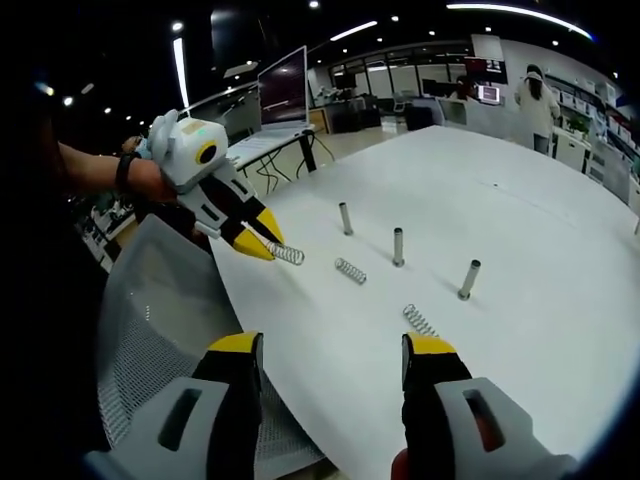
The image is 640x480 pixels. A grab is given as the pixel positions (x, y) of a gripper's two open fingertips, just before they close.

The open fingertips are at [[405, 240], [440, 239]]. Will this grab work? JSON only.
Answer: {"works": false, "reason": "finger_hits_object"}

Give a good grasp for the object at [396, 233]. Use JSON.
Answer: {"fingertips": [[380, 248], [416, 249]]}

